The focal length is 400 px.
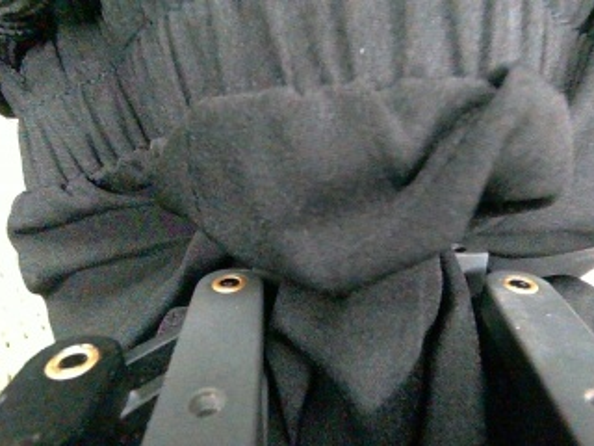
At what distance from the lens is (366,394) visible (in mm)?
63

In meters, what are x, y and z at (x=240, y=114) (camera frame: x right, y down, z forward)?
(-0.011, -0.021, 0.077)

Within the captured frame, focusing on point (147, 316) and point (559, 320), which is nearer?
point (559, 320)

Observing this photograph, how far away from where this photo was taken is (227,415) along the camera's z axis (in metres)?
0.049

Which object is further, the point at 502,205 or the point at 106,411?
the point at 502,205

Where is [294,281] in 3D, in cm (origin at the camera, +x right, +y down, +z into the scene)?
(0.0, 1.1, 7.5)

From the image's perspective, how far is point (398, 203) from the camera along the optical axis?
7.1 cm

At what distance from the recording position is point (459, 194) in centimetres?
6.7

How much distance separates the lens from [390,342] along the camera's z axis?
0.066 m

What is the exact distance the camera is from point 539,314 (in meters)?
0.062

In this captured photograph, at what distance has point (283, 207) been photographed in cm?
7.5

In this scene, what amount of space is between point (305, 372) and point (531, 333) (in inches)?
1.41

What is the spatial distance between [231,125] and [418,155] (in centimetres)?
3.6

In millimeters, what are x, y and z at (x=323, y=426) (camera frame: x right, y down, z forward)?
(5, 33, 66)

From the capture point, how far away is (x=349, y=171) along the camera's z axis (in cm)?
7.2

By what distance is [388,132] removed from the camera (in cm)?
7.0

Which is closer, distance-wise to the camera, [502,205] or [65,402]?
[65,402]

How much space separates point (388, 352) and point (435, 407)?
0.011 m

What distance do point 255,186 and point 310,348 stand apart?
31 millimetres

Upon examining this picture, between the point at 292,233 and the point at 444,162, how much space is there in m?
0.030

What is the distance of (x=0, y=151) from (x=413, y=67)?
13.61 inches
